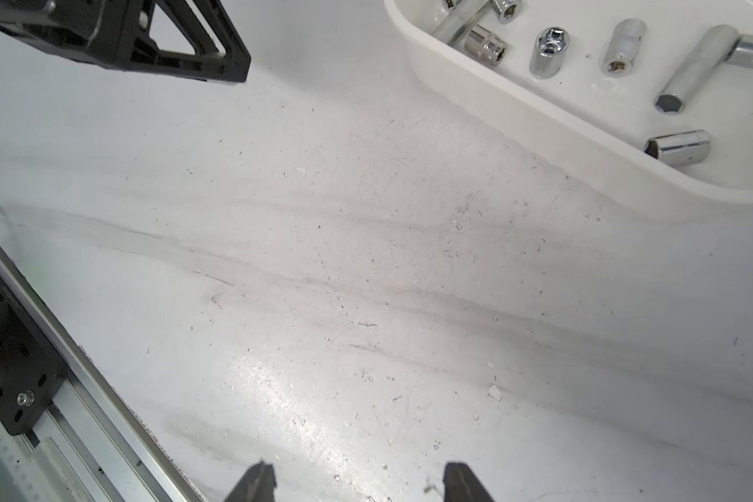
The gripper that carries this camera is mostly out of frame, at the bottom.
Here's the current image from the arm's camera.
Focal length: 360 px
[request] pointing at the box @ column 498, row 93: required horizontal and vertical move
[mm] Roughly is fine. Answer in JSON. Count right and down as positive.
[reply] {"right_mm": 72, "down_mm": -83}
